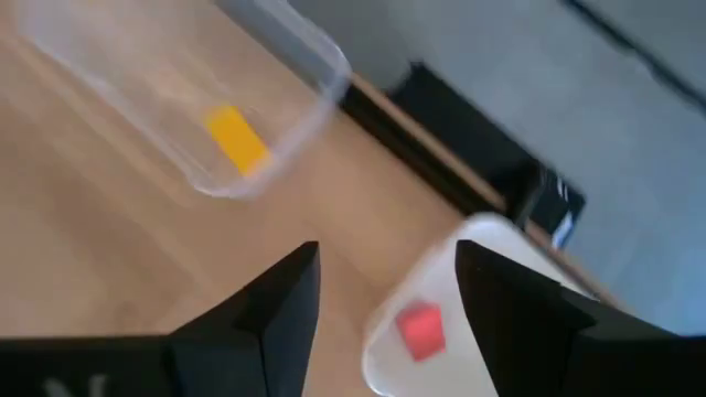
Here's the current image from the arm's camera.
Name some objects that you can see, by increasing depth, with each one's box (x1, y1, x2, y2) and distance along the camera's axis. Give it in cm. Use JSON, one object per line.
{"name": "white plastic bin", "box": [362, 214, 587, 397], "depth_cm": 29.9}
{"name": "yellow block", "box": [206, 106, 270, 176], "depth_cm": 30.0}
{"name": "red block", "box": [396, 302, 446, 362], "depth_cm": 30.1}
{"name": "clear plastic container", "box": [15, 0, 350, 197], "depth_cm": 32.1}

